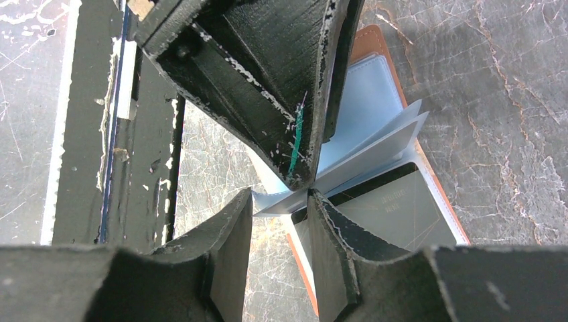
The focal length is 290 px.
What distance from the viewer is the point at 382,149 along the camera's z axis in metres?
0.15

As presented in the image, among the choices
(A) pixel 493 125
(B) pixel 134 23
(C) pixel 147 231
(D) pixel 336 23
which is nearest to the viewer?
(D) pixel 336 23

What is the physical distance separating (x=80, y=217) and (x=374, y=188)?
243 mm

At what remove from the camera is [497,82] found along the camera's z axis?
17.9 centimetres

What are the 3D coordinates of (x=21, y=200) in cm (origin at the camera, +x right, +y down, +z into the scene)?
(-24.2, 3.6, 26.7)

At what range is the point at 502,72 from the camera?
17.8 centimetres

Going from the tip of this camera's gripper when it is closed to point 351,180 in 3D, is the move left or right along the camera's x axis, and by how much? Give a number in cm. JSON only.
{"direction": "right", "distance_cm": 4.4}

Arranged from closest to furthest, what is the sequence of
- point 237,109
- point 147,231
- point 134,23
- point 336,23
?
point 336,23, point 237,109, point 147,231, point 134,23

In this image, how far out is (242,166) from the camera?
21.7 cm

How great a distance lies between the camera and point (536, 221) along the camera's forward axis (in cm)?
16.7

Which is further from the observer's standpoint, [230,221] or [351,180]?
[351,180]

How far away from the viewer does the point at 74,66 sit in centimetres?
26.5

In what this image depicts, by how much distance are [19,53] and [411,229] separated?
0.39 meters

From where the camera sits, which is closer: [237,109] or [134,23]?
[237,109]

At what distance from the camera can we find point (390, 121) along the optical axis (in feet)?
0.49

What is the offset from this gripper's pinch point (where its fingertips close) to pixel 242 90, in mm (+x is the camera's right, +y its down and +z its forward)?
(-14, -43, -41)

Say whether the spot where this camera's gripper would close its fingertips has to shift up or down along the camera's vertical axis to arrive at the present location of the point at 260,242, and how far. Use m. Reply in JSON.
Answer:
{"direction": "down", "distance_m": 0.041}

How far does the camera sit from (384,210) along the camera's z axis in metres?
0.18

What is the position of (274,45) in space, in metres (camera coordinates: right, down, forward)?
(-0.003, -0.039, 0.097)

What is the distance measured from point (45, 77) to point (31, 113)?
36mm

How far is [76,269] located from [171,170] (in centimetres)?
21.1

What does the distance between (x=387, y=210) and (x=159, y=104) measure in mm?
194

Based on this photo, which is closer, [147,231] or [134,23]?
[147,231]

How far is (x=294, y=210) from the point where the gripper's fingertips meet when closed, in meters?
0.04

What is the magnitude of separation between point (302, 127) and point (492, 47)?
15.5 cm

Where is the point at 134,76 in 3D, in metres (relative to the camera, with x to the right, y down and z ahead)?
(-0.129, -0.074, 0.250)

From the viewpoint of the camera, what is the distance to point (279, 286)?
20.2cm
